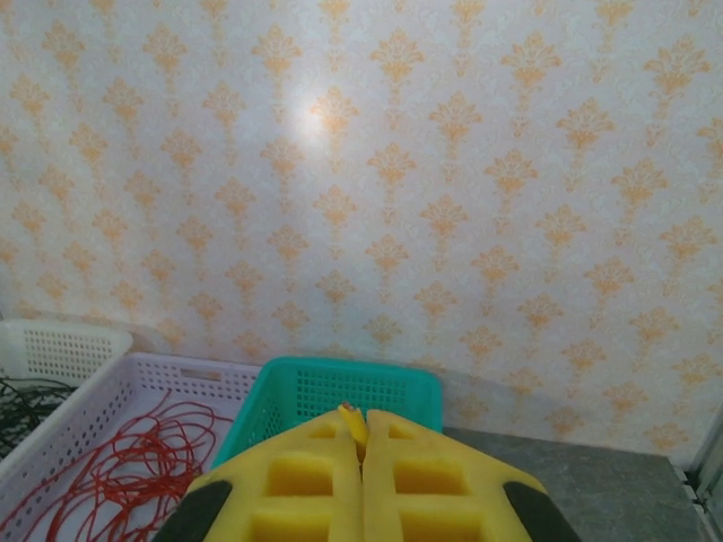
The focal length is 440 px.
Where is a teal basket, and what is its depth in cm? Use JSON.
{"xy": [295, 390], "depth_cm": 68.0}
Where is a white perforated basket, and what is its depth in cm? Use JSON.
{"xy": [38, 349], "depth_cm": 74.8}
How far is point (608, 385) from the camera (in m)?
0.627
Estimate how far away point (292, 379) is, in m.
0.674
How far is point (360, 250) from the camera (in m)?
0.606
